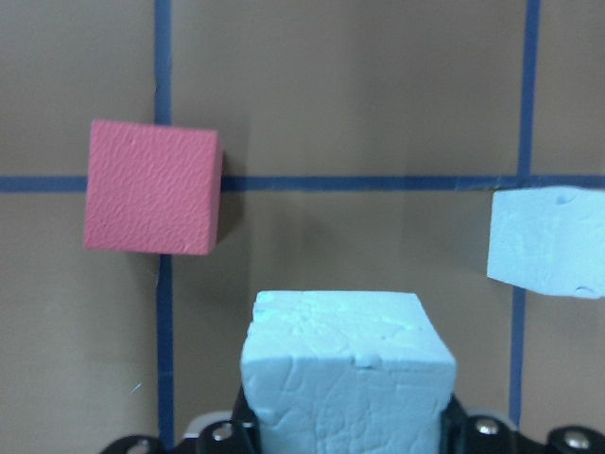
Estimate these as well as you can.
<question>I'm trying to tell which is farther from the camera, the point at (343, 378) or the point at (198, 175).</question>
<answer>The point at (198, 175)</answer>
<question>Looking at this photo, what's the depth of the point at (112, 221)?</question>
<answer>About 24.2cm</answer>
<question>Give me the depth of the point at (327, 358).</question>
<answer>About 12.2cm</answer>
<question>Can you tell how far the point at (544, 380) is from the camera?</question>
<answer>About 32.1cm</answer>
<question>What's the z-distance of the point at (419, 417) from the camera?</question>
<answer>About 12.5cm</answer>
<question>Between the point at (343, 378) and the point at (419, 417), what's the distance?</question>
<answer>About 2.5cm</answer>
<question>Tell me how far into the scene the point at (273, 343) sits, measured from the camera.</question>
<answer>About 12.7cm</answer>
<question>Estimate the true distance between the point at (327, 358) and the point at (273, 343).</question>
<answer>About 1.6cm</answer>
